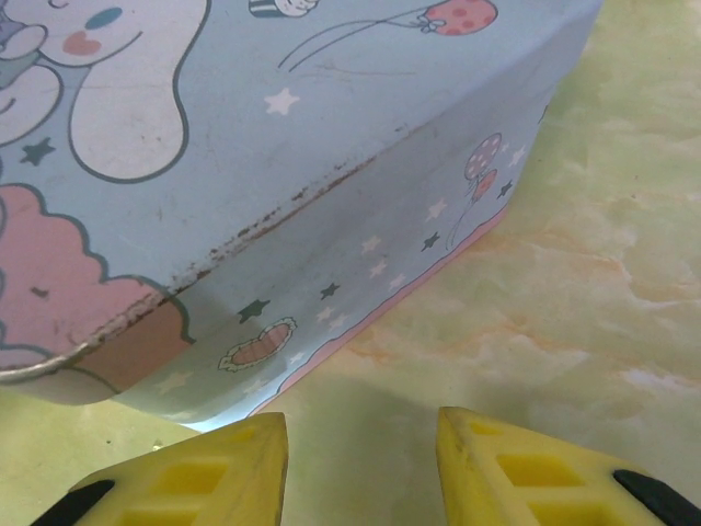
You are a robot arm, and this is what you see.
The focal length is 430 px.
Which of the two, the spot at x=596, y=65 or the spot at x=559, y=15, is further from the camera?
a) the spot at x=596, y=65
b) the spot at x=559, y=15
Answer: a)
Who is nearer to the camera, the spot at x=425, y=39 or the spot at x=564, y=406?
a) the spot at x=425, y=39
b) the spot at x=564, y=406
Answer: a)
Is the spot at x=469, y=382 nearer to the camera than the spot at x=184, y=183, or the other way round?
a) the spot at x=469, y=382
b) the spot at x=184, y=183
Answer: b)
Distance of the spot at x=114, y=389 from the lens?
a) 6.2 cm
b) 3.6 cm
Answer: a)
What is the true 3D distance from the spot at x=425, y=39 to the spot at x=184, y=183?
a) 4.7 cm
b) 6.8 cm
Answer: a)
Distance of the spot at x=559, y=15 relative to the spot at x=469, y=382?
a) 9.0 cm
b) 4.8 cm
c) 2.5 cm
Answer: a)
